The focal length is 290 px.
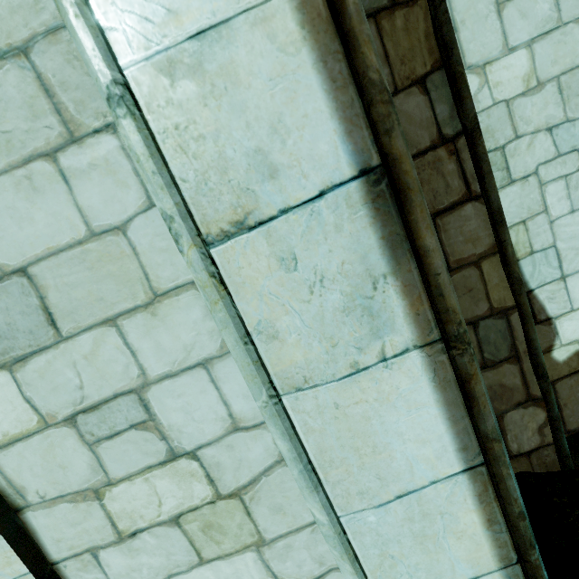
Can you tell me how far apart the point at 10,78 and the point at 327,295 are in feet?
4.55

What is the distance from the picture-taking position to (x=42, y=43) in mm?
1032

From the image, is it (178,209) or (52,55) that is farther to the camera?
(52,55)

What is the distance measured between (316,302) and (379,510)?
0.82 m

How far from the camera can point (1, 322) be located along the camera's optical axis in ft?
4.00

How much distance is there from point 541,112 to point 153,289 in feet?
10.8

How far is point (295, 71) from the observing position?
782 millimetres

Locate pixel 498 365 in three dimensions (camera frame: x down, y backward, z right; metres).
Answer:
(0.54, -2.07, 1.49)

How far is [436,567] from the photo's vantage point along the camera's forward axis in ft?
3.66

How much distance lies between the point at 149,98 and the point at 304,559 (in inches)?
82.5

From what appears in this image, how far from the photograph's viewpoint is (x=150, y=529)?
4.73 ft

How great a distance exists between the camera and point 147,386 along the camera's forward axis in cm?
129

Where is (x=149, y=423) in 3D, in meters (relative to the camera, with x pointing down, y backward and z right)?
(0.61, -1.32, -0.64)

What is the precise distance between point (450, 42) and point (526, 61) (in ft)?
4.23

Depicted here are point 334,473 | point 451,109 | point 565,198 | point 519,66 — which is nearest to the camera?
point 334,473

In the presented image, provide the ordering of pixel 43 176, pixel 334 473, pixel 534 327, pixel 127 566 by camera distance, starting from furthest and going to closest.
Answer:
pixel 534 327
pixel 127 566
pixel 43 176
pixel 334 473

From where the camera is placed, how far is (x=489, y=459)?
39.4 inches

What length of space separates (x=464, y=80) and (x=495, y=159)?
108cm

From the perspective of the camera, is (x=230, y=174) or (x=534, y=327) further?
(x=534, y=327)

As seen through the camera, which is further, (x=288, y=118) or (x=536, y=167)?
(x=536, y=167)

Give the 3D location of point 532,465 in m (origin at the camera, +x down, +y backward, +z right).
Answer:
(1.36, -2.24, 1.88)

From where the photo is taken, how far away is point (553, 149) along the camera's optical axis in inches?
97.6

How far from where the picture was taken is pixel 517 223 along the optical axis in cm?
259
